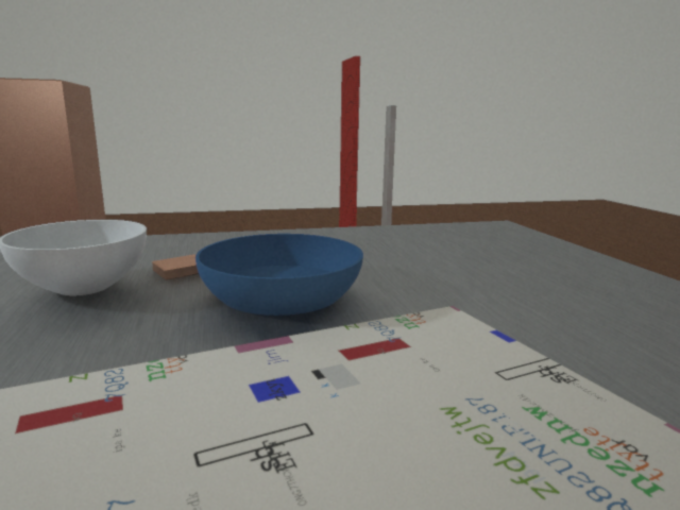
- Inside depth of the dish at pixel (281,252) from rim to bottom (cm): 2.4 cm
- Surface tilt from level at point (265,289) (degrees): 77 deg
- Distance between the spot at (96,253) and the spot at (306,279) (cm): 13.7 cm
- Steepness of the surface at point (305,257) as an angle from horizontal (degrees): 59 deg
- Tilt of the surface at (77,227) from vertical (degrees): 7 deg
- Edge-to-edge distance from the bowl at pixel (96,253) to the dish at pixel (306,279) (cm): 4.1 cm
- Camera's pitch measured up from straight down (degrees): 74 deg
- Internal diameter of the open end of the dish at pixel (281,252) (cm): 11.1 cm
